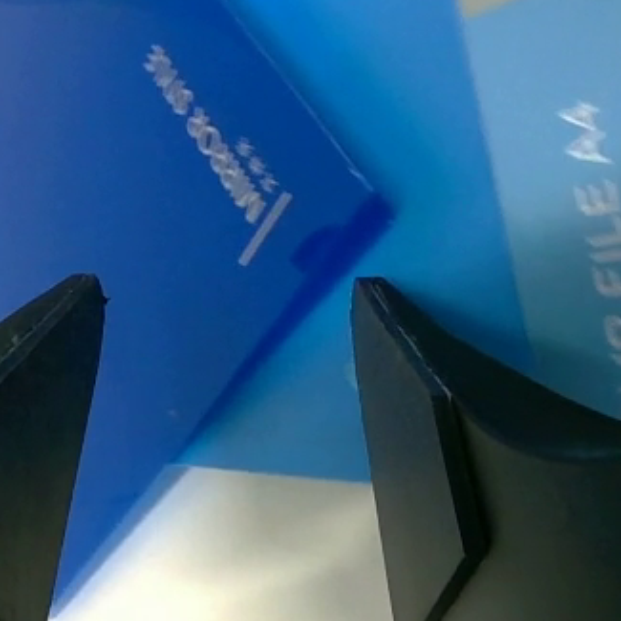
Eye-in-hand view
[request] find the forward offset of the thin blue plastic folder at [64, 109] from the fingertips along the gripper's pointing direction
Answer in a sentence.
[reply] The approach depth from the fingertips to the thin blue plastic folder at [64, 109] is about 7.9 cm.
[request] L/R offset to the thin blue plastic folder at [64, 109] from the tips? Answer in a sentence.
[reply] Centering the tool tip on the thin blue plastic folder at [64, 109] calls for a sideways translation of 4.9 cm to the left.
